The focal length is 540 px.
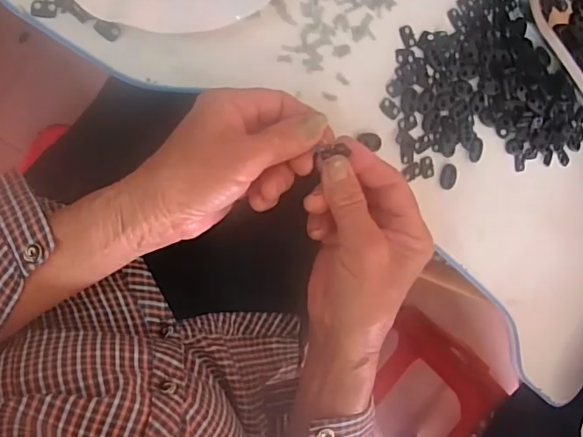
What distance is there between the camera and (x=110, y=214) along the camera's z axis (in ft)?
1.002

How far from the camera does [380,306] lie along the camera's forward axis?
1.077ft

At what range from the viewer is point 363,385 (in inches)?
14.09

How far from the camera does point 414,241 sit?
34.0 centimetres

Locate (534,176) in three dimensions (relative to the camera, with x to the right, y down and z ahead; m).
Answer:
(0.251, -0.042, 0.512)

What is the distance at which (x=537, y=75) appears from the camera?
471 millimetres

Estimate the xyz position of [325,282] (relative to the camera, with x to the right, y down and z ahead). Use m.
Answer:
(0.022, 0.040, 0.344)

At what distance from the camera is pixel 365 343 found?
33.7 cm

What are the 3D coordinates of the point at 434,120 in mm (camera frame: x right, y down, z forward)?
(126, -83, 453)

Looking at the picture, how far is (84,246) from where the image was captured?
30.9 centimetres

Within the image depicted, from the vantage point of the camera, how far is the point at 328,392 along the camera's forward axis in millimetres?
358

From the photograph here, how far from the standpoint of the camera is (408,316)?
1249 mm
